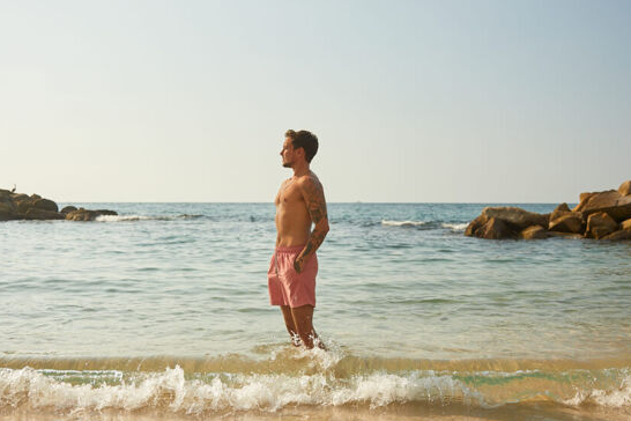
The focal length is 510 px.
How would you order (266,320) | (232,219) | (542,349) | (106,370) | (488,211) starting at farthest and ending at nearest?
(232,219) > (488,211) > (266,320) > (542,349) > (106,370)

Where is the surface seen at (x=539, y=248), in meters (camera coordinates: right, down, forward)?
(6.90, 1.19, 16.15)

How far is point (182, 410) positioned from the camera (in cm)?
341

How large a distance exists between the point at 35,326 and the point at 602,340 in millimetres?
6103

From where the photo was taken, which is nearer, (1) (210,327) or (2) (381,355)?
(2) (381,355)

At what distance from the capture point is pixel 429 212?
66.9m

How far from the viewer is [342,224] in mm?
33832

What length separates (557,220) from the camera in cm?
2038

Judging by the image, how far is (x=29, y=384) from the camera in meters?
3.61

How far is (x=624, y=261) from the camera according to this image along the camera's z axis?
1230 cm

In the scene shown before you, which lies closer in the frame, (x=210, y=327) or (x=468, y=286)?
(x=210, y=327)

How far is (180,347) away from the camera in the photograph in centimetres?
480

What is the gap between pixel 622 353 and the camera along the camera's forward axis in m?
4.88

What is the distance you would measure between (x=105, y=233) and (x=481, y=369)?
2159 cm

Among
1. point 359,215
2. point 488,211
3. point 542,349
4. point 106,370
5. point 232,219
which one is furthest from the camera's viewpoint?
point 359,215

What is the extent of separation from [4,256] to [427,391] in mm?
12188

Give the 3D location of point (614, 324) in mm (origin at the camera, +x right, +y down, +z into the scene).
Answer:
(3479, 1341, 6094)

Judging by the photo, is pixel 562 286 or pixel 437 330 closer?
pixel 437 330

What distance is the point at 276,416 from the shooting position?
3.32 m

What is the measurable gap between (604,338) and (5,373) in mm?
5681

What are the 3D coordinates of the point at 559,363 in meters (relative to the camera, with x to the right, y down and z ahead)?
(2.14, 1.35, 4.53)

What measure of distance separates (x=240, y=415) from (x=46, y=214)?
36.8 meters

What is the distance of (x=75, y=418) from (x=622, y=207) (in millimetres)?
20522
